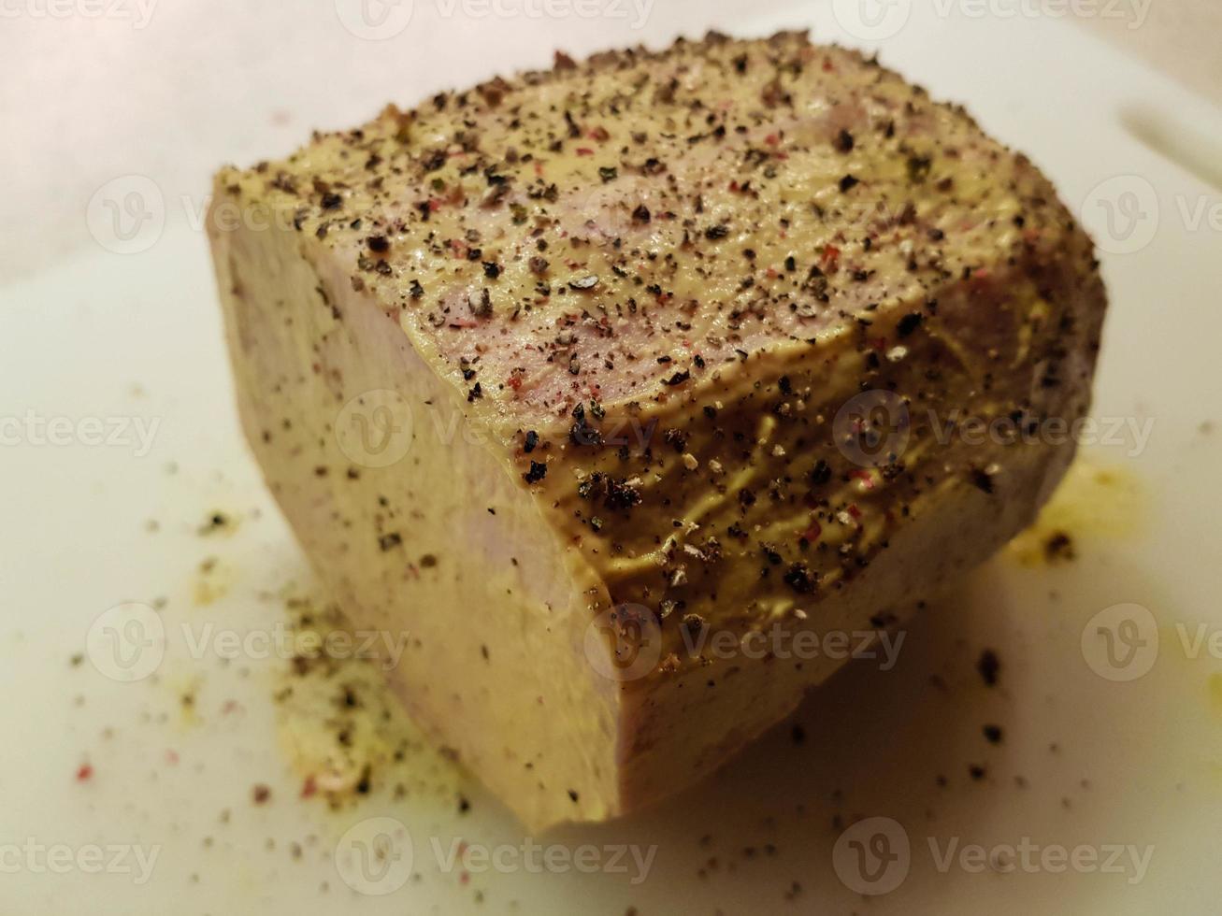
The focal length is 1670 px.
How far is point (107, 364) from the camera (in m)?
0.35
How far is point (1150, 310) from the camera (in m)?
0.35
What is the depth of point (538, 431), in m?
0.23
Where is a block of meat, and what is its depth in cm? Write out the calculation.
Pixel: (649, 387)
Opposite edges: (270, 485), (1095, 278)
Apparent span = √((1095 - 270)² + (485 - 278)²) = 851 px
Actual span ≈ 13.0 cm
Distance from the camera = focal length × actual span / apparent span = 1670 × 13.0 / 851 = 25.5 cm
